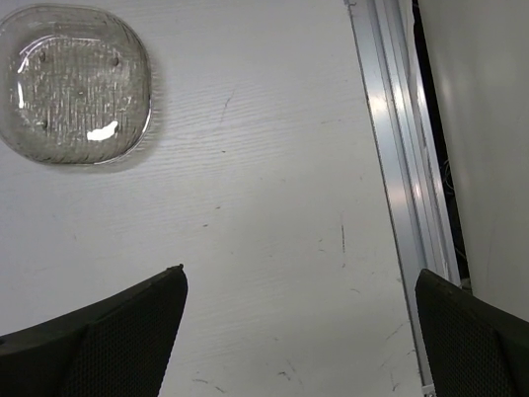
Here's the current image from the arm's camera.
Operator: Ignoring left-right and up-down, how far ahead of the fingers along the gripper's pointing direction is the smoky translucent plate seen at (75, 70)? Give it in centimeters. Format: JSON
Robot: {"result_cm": 27.2}
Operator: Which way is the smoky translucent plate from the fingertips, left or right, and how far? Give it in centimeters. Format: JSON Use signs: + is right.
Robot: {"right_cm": -22.8}
